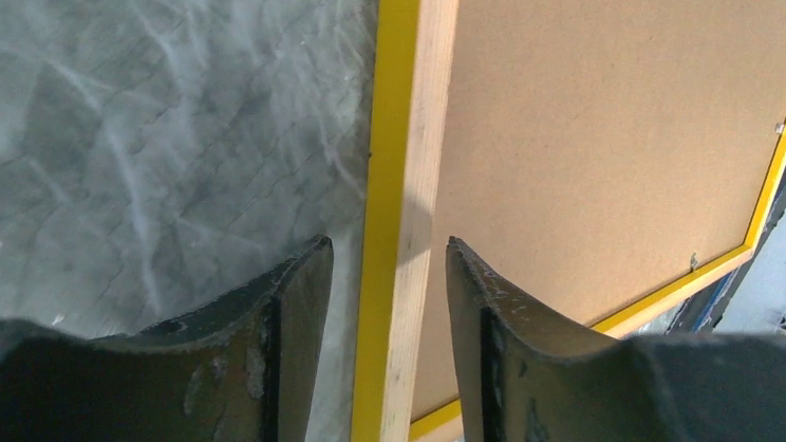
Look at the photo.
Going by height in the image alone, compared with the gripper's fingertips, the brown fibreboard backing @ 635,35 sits higher.
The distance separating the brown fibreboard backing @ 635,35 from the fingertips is 16 centimetres.
